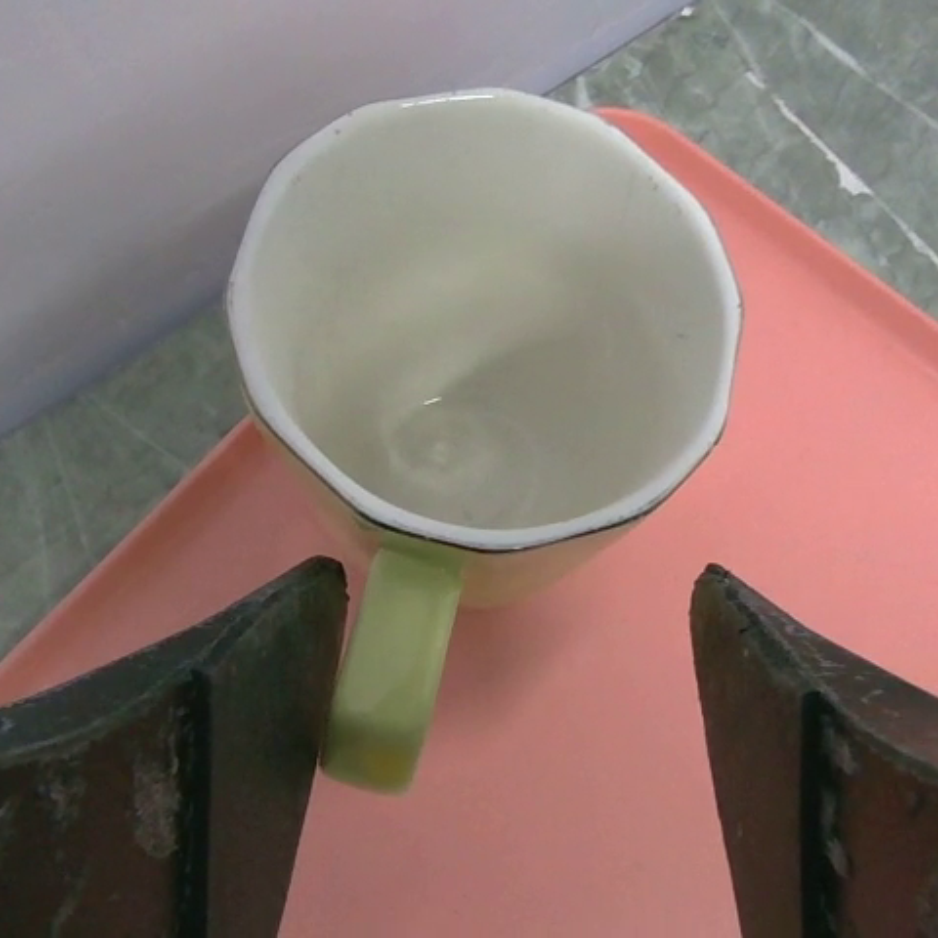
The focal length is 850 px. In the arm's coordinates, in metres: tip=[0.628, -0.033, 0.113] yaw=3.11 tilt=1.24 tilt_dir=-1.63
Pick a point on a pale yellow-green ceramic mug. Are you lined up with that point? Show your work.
Pale yellow-green ceramic mug: pixel (409, 213)
Where the gripper would land, going straight down: (514, 573)
Gap right in the image ≈ -0.023 m
Gap up in the image ≈ 0.067 m
Image right, in the arm's axes = (cos(yaw), sin(yaw)) = (cos(3.11), sin(3.11)) = (-1.000, 0.032)
Image up, in the arm's axes = (-sin(yaw), cos(yaw)) = (-0.032, -1.000)
Move = gap right · image right + gap up · image up = -0.023 · (-1.000, 0.032) + 0.067 · (-0.032, -1.000) = (0.021, -0.068) m
Target = tip + move = (0.628, -0.033) + (0.021, -0.068) = (0.649, -0.101) m
Distance to move = √(0.021² + (-0.068)²) = 0.071 m
Lined up (within 0.02 m)? 0.071 ≥ 0.02, so no
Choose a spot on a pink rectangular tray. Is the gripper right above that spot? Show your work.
Pink rectangular tray: pixel (899, 499)
Where the gripper would land, going straight down: (514, 573)
Gap right in the image ≈ 0.124 m
Gap up in the image ≈ 0.049 m
Image right, in the arm's axes = (cos(yaw), sin(yaw)) = (cos(3.11), sin(3.11)) = (-1.000, 0.032)
Image up, in the arm's axes = (-sin(yaw), cos(yaw)) = (-0.032, -1.000)
Move = gap right · image right + gap up · image up = 0.124 · (-1.000, 0.032) + 0.049 · (-0.032, -1.000) = (-0.126, -0.045) m
Target = tip + move = (0.628, -0.033) + (-0.126, -0.045) = (0.502, -0.078) m
Distance to move = √((-0.126)² + (-0.045)²) = 0.134 m
Lined up (within 0.02 m)? 0.134 ≥ 0.02, so no
